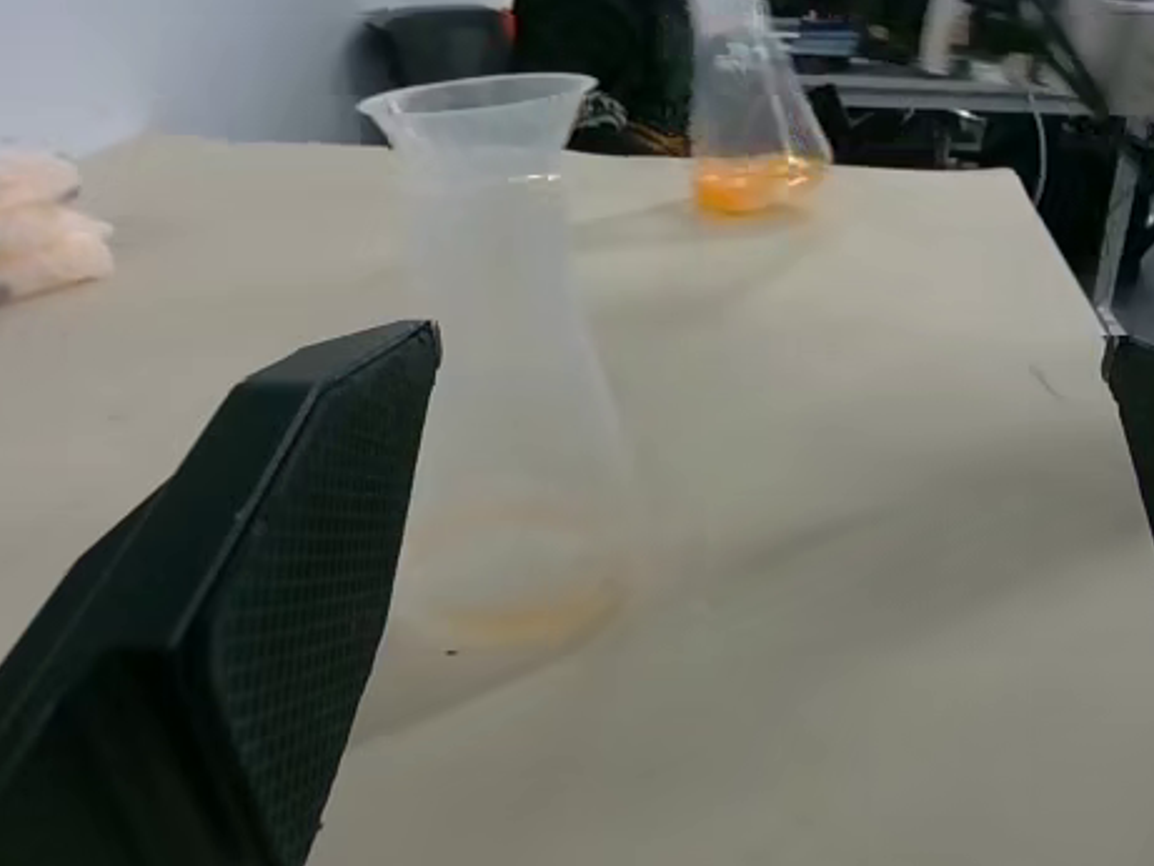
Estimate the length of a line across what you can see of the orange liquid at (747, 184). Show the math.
True size ≈ 7.6 cm
Edges: (694, 187), (812, 182)
Size in the image = √((812 − 694)² + (187 − 182)²) = 118 px
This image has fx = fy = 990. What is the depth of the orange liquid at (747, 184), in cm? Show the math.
Depth = focal length × true size ÷ size in the image = 990 × 7.6 ÷ 118 = 63.8 cm
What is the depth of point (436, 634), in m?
0.26
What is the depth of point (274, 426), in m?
0.07
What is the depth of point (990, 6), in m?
0.39
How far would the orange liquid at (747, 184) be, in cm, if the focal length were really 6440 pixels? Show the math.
Depth = focal length × true size ÷ size in the image = 6440 × 7.6 ÷ 118 = 414.8 cm
